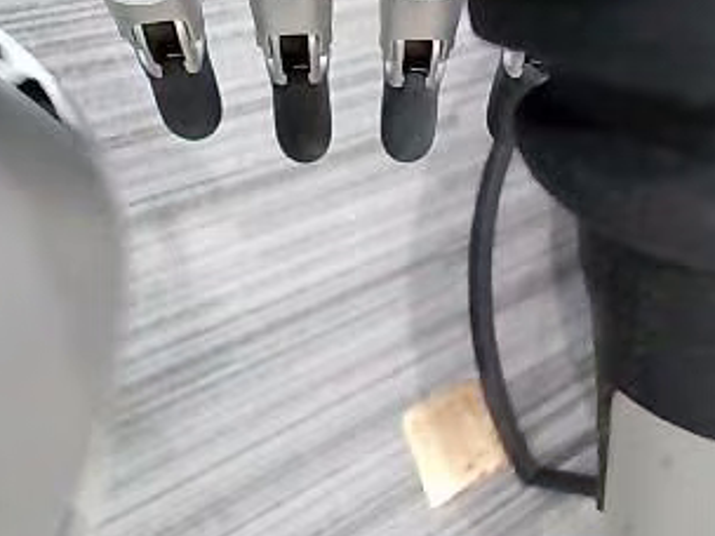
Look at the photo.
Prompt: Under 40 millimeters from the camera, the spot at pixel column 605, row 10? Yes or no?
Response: No

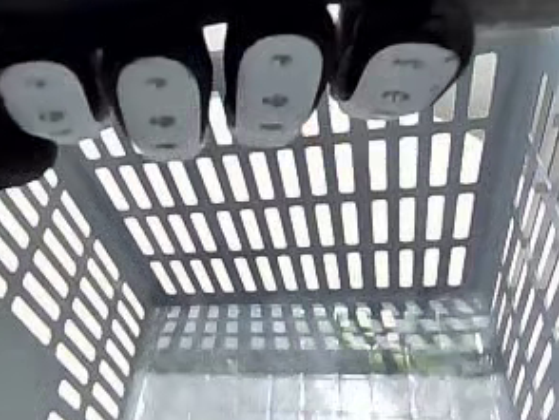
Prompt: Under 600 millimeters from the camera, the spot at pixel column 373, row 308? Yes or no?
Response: Yes

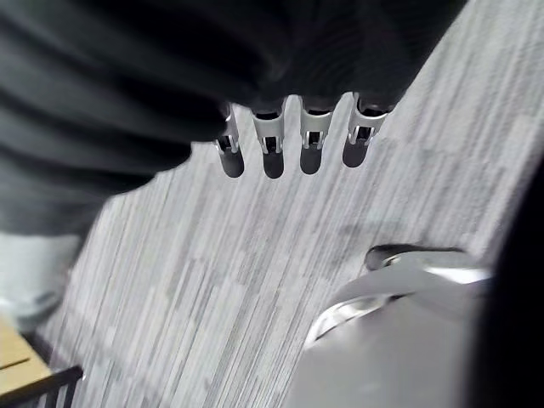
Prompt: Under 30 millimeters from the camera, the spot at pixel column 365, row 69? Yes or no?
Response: No

